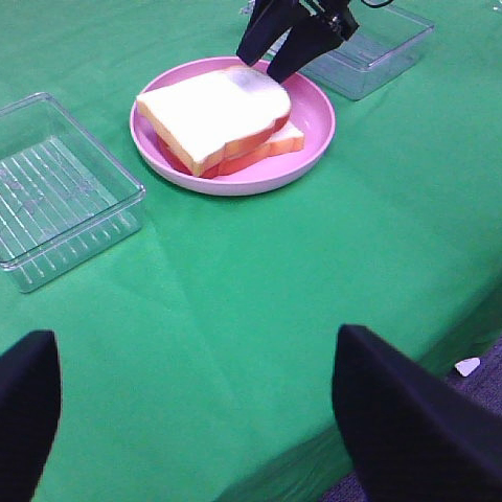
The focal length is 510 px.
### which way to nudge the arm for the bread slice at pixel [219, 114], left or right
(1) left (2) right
2

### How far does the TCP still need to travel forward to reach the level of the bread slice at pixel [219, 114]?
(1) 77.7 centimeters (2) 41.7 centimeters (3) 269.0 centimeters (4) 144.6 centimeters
2

